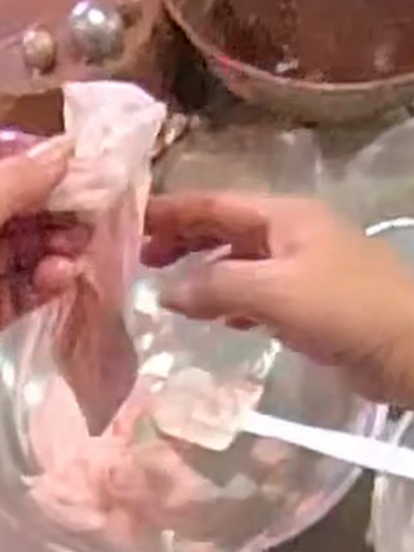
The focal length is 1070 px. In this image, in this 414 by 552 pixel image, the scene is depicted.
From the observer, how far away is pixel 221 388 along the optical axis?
2.124ft

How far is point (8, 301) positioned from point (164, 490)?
0.868 ft

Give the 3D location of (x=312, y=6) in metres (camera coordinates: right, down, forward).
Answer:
(0.082, -0.209, 0.863)

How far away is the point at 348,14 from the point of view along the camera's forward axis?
0.863 metres

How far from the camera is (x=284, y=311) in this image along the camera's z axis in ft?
1.299

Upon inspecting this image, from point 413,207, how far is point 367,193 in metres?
0.032

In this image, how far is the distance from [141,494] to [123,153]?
282mm

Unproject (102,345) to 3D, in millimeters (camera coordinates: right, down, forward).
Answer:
(-43, 29, 444)

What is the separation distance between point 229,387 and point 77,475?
0.106m

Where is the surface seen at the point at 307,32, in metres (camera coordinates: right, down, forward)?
(0.078, -0.189, 0.864)

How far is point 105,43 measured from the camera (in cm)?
73.8

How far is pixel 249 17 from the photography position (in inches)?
33.95

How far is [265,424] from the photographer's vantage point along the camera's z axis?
1.984 feet

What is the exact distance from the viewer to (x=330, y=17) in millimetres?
863

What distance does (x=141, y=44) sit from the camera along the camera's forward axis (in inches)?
30.07

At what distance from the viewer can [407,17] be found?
859 millimetres
